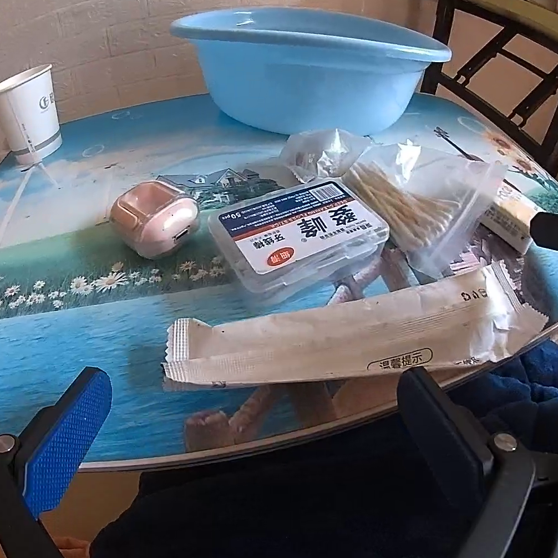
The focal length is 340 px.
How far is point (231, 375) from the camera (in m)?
0.121
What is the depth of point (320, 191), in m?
0.176
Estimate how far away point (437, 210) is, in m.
0.173
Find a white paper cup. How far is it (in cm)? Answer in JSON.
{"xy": [22, 101], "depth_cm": 22.0}
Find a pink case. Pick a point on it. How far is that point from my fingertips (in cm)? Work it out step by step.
Where the fingertips would meet: pixel (253, 359), depth: about 13.1 cm
Pink case: pixel (155, 216), depth: about 16.0 cm
Forward = object depth - fingertip depth = 16.0 - 13.1 = 2.9 cm
Right of the fingertips: about -4.8 cm
Down from the fingertips: about -6.1 cm
Straight-line distance = sqrt(forward^2 + right^2 + down^2) = sqrt(2.9^2 + (-4.8)^2 + (-6.1)^2) = 8.3 cm
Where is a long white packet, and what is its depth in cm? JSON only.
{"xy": [469, 319], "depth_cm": 13.3}
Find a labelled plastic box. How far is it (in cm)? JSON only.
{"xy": [284, 241], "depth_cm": 15.1}
